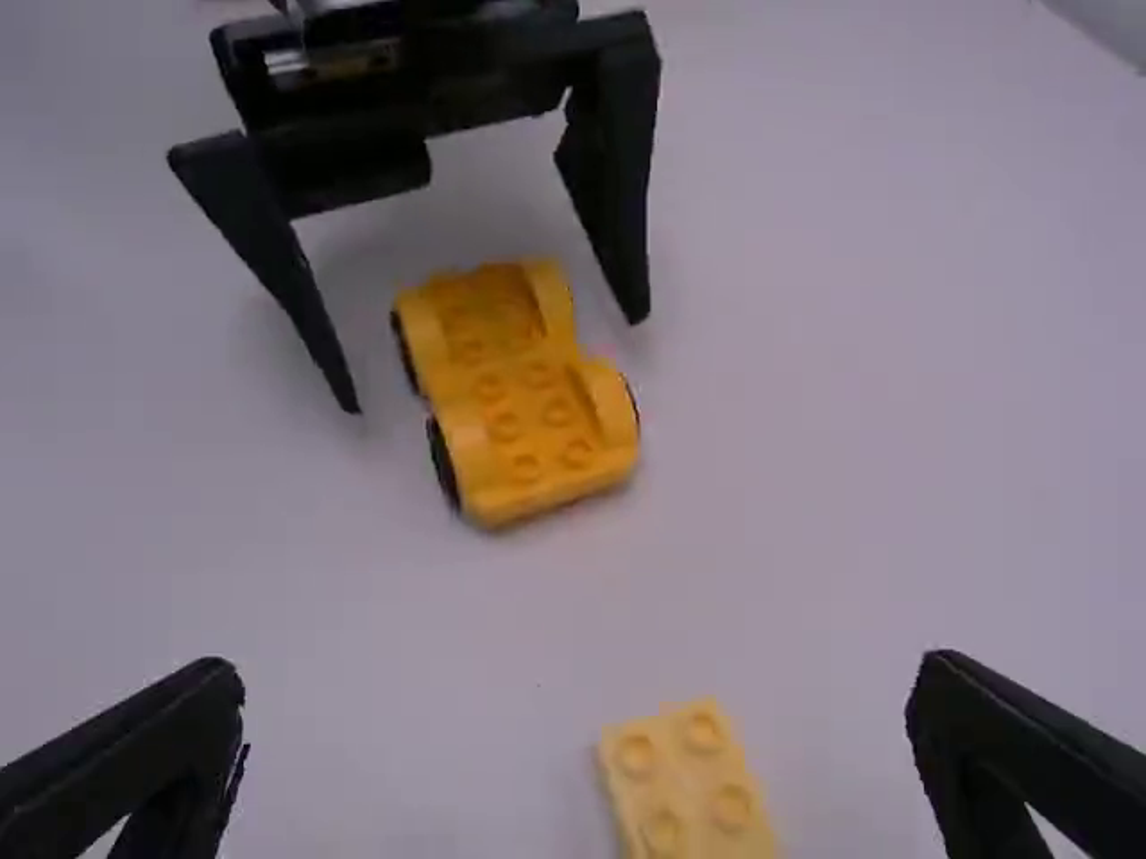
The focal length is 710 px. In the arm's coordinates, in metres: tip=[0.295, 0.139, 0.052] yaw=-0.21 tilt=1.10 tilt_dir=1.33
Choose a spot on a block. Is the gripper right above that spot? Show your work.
Block: pixel (686, 795)
Going straight down, the gripper lands at: (561, 815)
Offset right in the picture ≈ 0.027 m
Offset up in the picture ≈ 0.002 m
Picture right, in the arm's axes = (cos(yaw), sin(yaw)) = (cos(-0.21), sin(-0.21)) = (0.978, -0.208)
Picture up, in the arm's axes = (-sin(yaw), cos(yaw)) = (0.208, 0.978)
Move = offset right × picture right + offset up × picture up = 0.027 × (0.978, -0.208) + 0.002 × (0.208, 0.978) = (0.027, -0.004) m
Goal = tip + move = (0.295, 0.139) + (0.027, -0.004) = (0.322, 0.135) m
Length of the move = √(0.027² + (-0.004)²) = 0.027 m
Lined up (within 0.02 m)? 0.027 ≥ 0.02, so no
